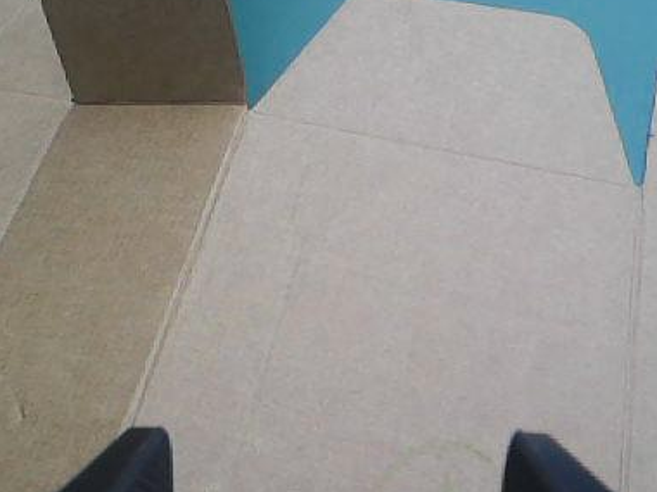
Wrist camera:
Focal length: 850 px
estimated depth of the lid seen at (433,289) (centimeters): 36.2
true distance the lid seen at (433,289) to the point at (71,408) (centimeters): 15.6
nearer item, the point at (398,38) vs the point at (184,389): point at (184,389)
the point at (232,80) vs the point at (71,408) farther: point at (232,80)
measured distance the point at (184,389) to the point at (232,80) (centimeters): 15.7
